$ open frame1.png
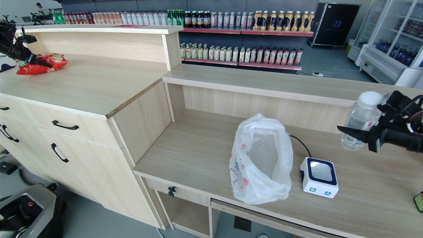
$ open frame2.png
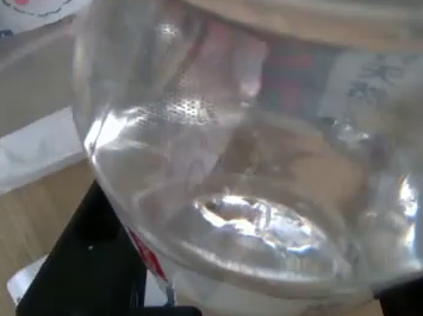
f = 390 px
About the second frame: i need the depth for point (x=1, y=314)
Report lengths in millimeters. 302mm.
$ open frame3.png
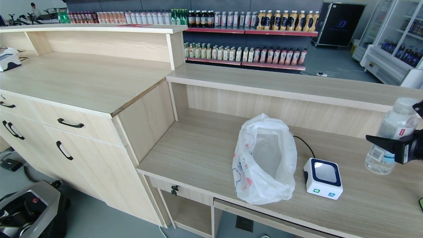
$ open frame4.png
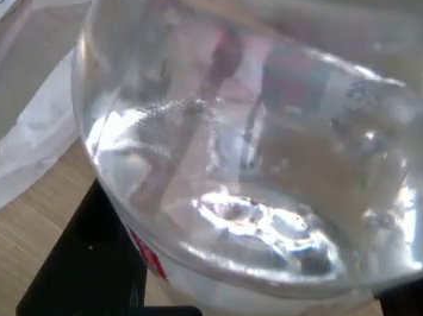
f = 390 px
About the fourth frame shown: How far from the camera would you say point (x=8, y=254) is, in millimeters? 343mm.
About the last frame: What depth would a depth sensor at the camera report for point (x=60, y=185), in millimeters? Approximately 367mm.
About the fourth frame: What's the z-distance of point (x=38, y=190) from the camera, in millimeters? Its depth is about 363mm.
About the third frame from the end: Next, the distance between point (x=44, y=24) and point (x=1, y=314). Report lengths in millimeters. Straight line: 261mm.
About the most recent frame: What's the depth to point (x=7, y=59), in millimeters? 400mm or so.
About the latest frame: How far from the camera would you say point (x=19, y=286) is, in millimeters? Approximately 336mm.
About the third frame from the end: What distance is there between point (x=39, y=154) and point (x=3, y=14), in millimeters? Around 168mm.
